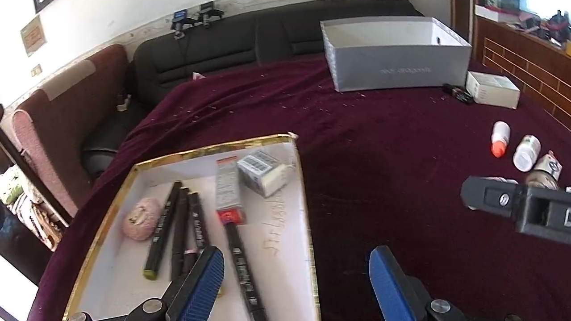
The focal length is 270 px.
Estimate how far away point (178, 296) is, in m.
0.080
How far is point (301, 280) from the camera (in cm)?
22.7
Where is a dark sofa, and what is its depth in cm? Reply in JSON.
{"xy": [213, 59], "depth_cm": 137.2}
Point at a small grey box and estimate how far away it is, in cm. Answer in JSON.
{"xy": [259, 173], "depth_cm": 29.4}
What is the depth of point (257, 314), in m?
0.195
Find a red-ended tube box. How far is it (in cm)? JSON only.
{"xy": [228, 193], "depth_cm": 28.5}
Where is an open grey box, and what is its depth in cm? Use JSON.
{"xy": [396, 67], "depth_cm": 45.7}
